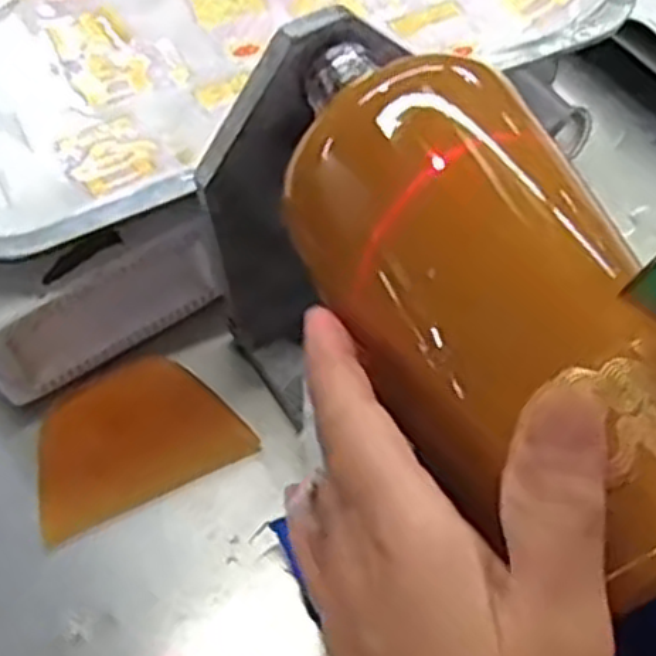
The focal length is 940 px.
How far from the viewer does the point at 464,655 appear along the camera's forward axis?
19.5 cm

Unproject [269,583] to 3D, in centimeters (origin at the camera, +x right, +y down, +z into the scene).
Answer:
(-2.1, 9.3, 32.9)

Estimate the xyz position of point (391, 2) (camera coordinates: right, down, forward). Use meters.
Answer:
(0.029, -0.140, 0.438)

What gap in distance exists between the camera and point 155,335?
15.69 inches

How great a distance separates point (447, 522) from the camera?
0.216m

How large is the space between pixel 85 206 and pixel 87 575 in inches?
5.48

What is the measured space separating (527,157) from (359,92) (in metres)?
0.055

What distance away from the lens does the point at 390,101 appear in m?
0.291

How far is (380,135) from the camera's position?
288 mm

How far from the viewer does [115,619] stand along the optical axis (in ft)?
1.071

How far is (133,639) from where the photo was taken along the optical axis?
32.1 centimetres

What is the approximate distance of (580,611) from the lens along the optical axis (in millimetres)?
195

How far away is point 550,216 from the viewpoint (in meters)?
0.275

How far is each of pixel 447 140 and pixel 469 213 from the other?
0.024m

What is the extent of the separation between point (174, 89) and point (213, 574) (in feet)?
0.663

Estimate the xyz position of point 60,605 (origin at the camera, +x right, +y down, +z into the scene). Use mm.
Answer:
(-97, 102, 331)
